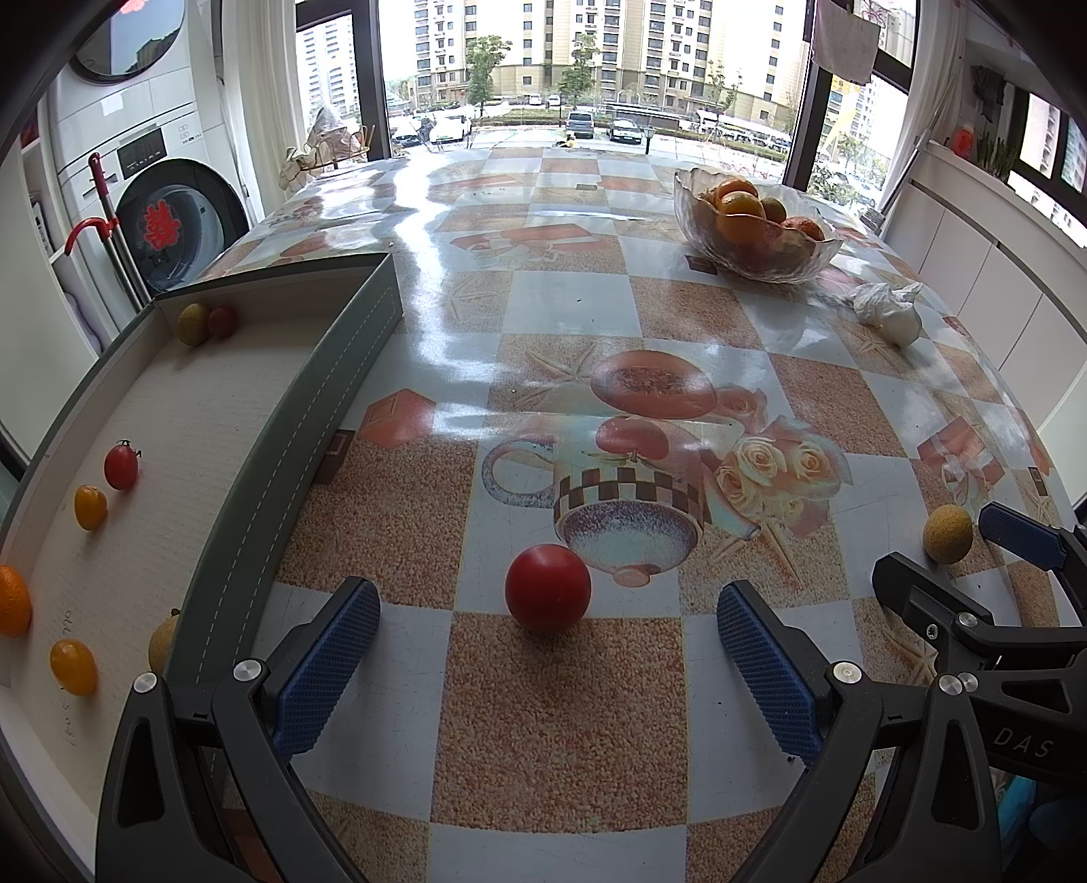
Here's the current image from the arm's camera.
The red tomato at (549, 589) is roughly 2.1 centimeters across.
